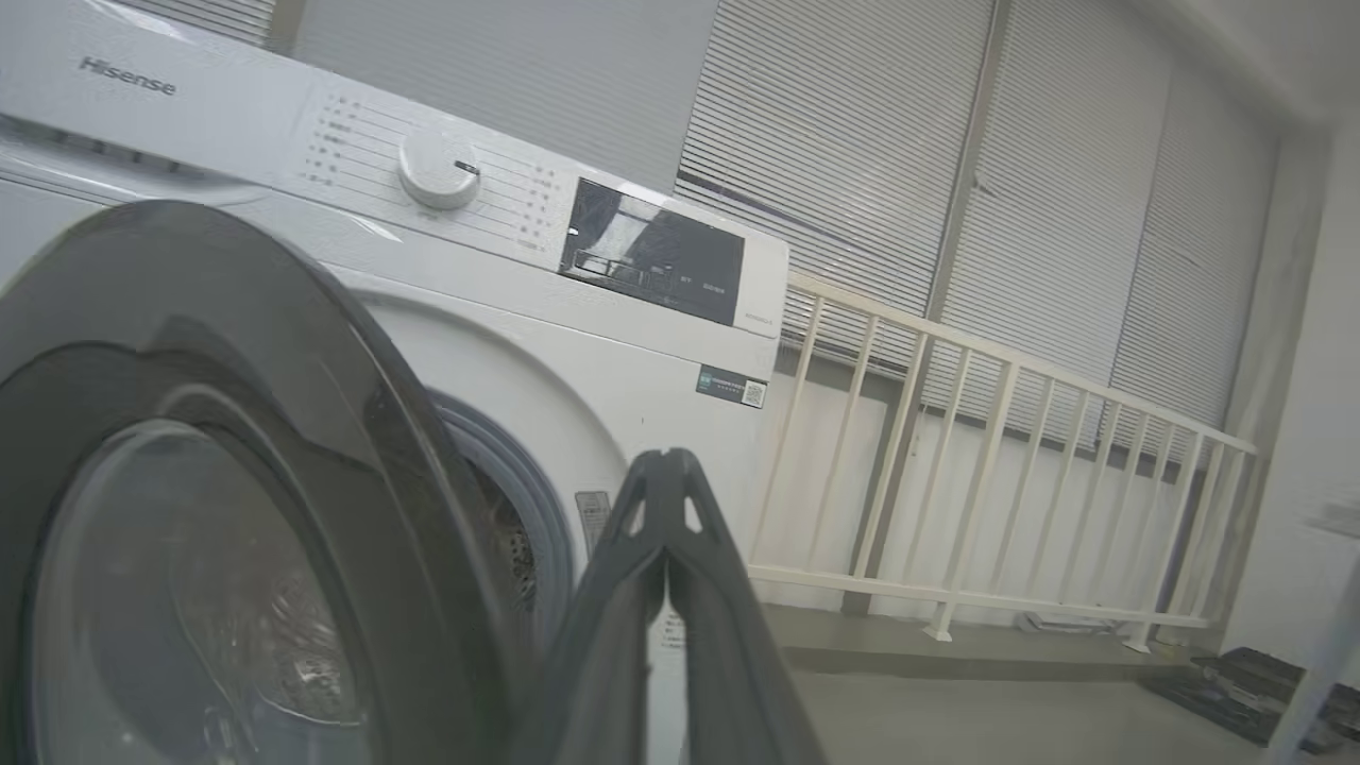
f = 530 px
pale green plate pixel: Not found.
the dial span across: 2.1 inches.
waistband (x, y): Not visible.
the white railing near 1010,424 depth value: 59.4 inches.
